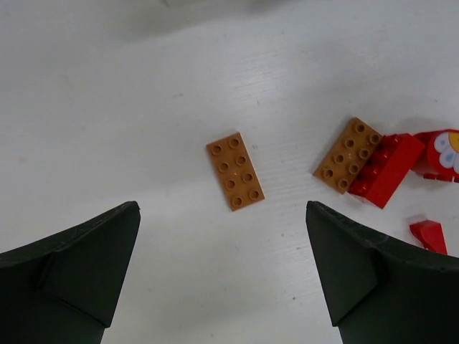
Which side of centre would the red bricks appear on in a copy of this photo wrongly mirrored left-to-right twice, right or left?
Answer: right
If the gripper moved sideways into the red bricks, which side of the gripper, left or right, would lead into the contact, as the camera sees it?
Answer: right
